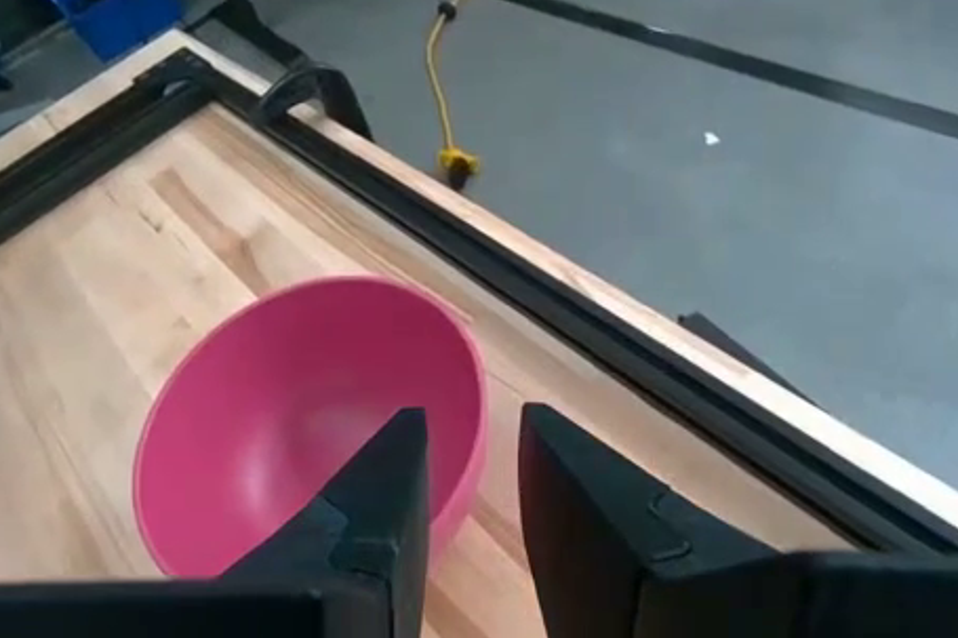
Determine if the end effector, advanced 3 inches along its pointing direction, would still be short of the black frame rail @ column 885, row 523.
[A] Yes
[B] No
[A] Yes

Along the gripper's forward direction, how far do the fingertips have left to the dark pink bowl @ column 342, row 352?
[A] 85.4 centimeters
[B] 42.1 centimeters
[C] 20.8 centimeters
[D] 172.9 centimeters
[C] 20.8 centimeters

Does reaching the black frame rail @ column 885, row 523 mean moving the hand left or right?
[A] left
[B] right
[B] right

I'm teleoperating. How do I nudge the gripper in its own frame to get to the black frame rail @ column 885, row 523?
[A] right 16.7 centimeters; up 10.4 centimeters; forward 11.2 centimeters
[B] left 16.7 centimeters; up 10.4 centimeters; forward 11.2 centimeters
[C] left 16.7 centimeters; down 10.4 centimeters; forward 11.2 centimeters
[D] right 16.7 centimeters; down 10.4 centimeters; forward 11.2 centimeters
[D] right 16.7 centimeters; down 10.4 centimeters; forward 11.2 centimeters

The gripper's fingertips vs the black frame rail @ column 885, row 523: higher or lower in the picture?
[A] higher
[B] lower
[A] higher

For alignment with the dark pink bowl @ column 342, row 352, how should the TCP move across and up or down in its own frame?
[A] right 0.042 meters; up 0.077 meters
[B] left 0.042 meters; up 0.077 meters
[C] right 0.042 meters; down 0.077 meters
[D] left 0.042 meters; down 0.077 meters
[D] left 0.042 meters; down 0.077 meters

